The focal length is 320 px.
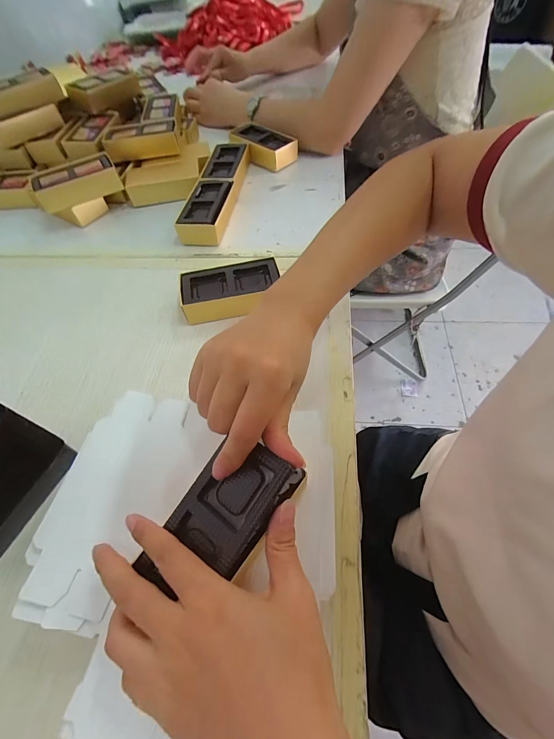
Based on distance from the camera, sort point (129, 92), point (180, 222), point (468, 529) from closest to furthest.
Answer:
point (468, 529), point (180, 222), point (129, 92)

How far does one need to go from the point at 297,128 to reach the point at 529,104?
559mm

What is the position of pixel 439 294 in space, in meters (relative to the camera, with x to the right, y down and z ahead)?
(0.393, -0.178, 0.786)

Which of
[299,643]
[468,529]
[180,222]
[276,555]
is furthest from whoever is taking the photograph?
[180,222]

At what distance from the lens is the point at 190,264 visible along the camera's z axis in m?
0.436

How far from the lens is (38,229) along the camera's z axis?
502 mm

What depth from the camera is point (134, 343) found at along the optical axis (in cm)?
37.5

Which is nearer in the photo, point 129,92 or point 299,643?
point 299,643

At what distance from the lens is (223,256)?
0.444m

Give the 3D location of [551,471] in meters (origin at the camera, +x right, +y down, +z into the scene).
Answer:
(0.167, 0.063, 0.191)

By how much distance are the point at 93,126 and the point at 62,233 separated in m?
0.217

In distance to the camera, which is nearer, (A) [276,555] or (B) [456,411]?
(A) [276,555]

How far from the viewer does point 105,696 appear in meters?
0.173

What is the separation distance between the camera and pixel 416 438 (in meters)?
0.442

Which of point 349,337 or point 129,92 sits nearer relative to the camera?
point 349,337

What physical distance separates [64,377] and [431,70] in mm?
691

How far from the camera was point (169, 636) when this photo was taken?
0.151 metres

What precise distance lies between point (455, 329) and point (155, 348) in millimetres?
1227

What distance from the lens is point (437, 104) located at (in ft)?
1.856

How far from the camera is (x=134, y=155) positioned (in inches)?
21.56

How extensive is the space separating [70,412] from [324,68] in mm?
1008

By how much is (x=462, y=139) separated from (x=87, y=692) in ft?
1.496

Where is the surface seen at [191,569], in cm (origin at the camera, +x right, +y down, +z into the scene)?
(-4.7, 10.9, 16.9)
